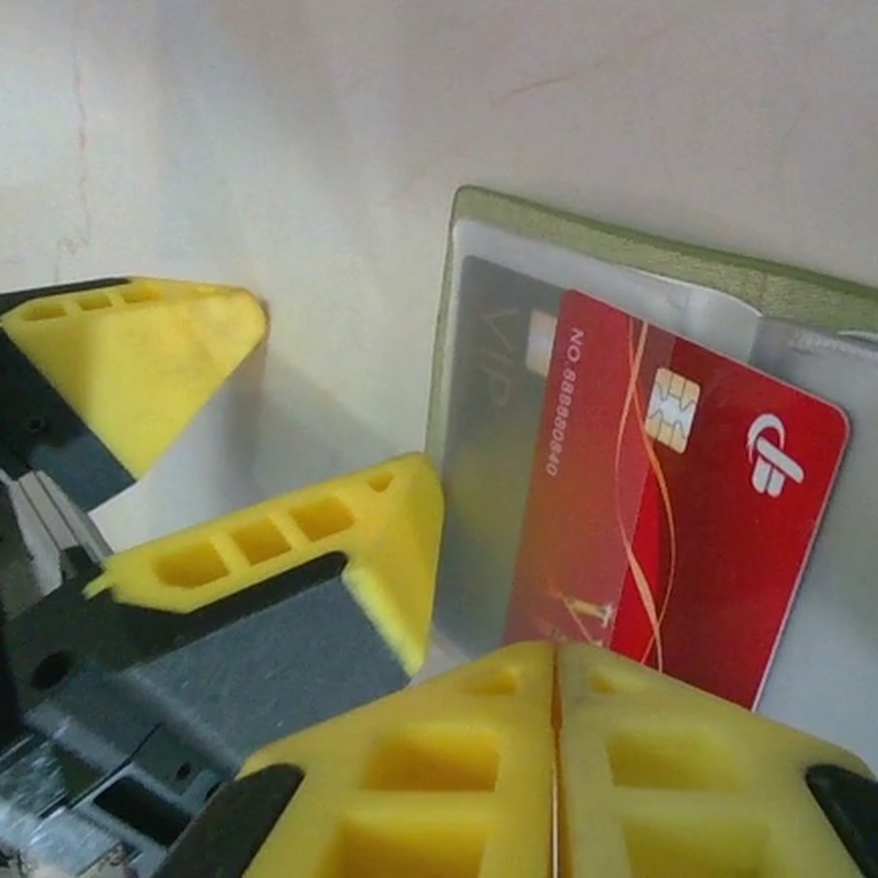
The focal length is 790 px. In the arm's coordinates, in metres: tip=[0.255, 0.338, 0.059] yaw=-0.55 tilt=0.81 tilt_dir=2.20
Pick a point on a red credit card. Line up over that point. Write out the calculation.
Red credit card: pixel (682, 478)
Where the gripper would land: (744, 576)
Error right in the image ≈ -0.013 m
Error up in the image ≈ 0.013 m
Image right, in the arm's axes = (cos(yaw), sin(yaw)) = (cos(-0.55), sin(-0.55)) = (0.853, -0.523)
Image up, in the arm's axes = (-sin(yaw), cos(yaw)) = (0.523, 0.853)
Move = error right × image right + error up × image up = -0.013 × (0.853, -0.523) + 0.013 × (0.523, 0.853) = (-0.004, 0.018) m
Goal = tip + move = (0.255, 0.338) + (-0.004, 0.018) = (0.251, 0.356) m
Distance to move = √((-0.004)² + 0.018²) = 0.018 m
Lined up before moving (within 0.02 m)? 0.018 < 0.02, so yes
